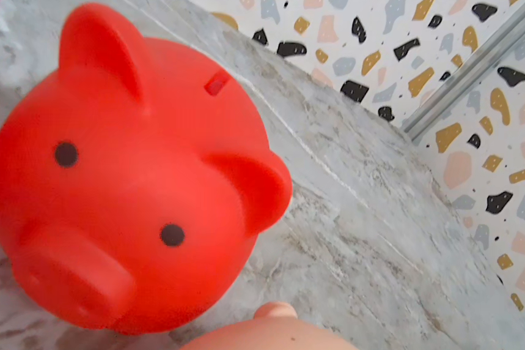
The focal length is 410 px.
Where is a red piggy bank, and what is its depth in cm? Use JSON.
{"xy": [137, 182], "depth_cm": 12.2}
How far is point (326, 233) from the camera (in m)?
0.36
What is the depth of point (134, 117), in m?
0.12
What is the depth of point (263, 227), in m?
0.14
